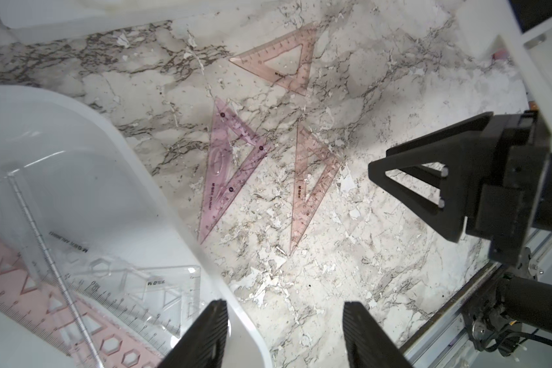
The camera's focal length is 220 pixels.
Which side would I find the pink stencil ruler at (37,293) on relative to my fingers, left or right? left
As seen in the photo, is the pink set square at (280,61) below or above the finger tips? above
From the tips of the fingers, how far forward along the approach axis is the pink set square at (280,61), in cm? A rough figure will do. 21 centimeters
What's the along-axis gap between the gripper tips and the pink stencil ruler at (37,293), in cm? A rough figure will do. 5 centimeters
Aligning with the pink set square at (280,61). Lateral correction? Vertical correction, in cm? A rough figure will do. left by 0 centimeters, up by 10 centimeters
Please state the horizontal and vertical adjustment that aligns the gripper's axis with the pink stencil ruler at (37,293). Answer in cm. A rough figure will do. left by 18 centimeters, down by 5 centimeters
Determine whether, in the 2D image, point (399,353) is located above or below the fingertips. below
